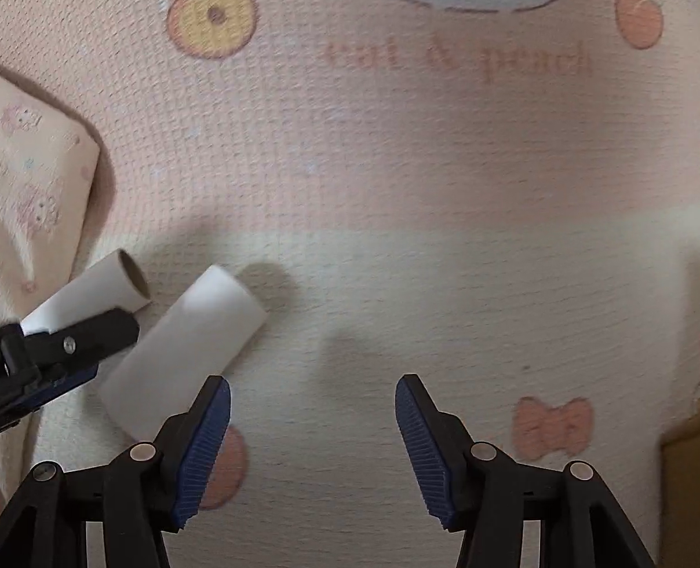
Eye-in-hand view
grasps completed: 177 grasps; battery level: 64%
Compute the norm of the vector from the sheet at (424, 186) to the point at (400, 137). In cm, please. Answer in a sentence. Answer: In the real scene, the sheet at (424, 186) and the point at (400, 137) are separated by 4.1 cm, point to point.
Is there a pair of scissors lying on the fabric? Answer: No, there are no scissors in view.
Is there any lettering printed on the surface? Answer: Yes, there is faint lettering printed near the top.
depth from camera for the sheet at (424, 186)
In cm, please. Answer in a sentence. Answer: The sheet at (424, 186) has a depth from the camera of 25.4 cm.
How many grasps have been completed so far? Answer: 177 grasps have been completed.
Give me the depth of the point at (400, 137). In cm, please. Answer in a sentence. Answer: The point at (400, 137) sits 24.9 cm from the camera.
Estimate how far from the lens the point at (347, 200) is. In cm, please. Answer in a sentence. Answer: The point at (347, 200) sits 25.8 cm from the camera.
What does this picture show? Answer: Black gripper fingers with blue inner pads are held over a pink and cream patterned fabric surface, with two white tube-like objects lying on the left.
